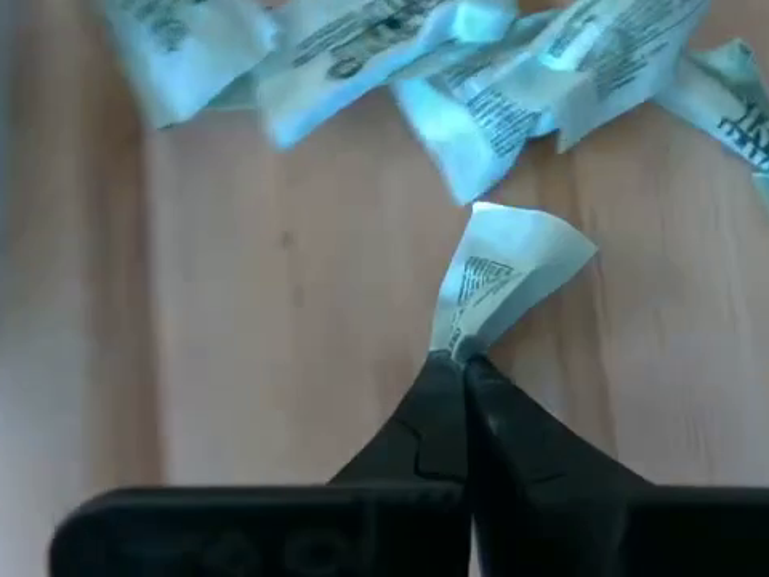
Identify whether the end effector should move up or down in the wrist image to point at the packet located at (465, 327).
Camera frame says up.
